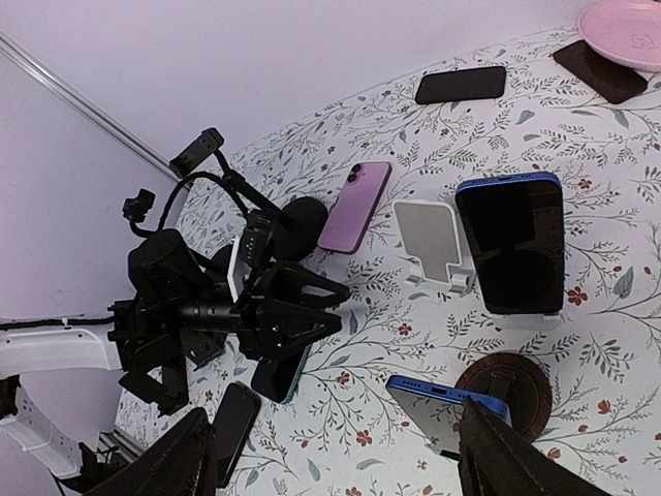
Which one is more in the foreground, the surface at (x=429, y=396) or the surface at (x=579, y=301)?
surface at (x=429, y=396)
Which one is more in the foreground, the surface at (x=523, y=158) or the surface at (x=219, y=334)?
surface at (x=523, y=158)
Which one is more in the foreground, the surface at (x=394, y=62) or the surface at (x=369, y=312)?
surface at (x=369, y=312)
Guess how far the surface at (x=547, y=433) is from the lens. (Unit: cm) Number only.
22.8
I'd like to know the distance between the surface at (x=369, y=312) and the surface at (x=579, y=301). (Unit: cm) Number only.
22.9
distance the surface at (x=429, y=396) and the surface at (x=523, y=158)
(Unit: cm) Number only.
32.3
